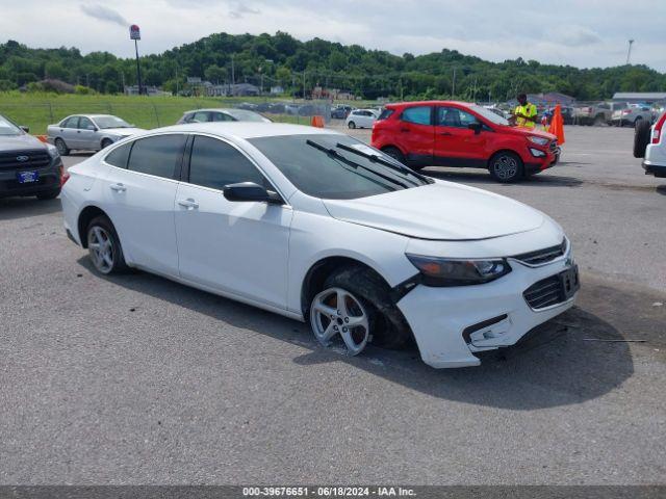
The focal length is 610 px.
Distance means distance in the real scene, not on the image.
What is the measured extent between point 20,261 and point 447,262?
5156 mm

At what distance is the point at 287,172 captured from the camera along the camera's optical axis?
15.1 feet

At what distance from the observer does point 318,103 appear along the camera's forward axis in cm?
5188

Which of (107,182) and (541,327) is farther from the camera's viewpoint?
(107,182)

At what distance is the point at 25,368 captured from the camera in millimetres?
4078

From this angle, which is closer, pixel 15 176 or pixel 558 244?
pixel 558 244

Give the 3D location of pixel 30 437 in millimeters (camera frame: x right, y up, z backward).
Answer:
(-1628, -1012, -3268)

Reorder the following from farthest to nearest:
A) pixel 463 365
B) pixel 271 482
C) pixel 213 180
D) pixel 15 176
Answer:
1. pixel 15 176
2. pixel 213 180
3. pixel 463 365
4. pixel 271 482

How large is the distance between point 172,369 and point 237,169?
5.42 feet

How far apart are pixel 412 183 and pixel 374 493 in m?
2.91

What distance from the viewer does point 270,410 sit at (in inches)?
140

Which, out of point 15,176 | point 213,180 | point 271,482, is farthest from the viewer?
point 15,176

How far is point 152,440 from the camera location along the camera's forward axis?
3250mm

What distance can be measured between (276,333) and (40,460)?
1.95 m

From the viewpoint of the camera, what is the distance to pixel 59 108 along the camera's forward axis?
4684cm

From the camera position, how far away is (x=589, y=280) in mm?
5945

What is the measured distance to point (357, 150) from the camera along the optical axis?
542 cm

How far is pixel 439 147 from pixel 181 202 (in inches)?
363

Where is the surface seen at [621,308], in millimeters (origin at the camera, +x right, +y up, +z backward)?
(2454, -500, -5156)

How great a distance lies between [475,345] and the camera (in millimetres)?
3674

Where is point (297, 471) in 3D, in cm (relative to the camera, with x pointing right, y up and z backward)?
(-18, -109, -298)

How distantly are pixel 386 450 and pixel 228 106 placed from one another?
53.3 metres

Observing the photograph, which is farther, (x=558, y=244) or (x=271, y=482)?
(x=558, y=244)
